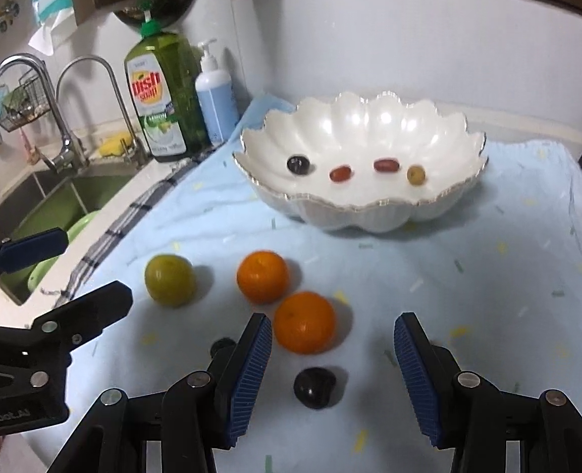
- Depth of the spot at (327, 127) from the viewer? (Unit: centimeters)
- 43.6 cm
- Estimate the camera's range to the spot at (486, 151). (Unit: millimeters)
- 374 mm
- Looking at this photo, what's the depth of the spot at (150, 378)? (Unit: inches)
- 8.6 in
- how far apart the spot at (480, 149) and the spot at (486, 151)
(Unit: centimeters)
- 12.7 cm
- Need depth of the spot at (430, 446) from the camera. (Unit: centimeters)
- 14.8 cm
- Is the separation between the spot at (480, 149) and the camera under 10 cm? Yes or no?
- No
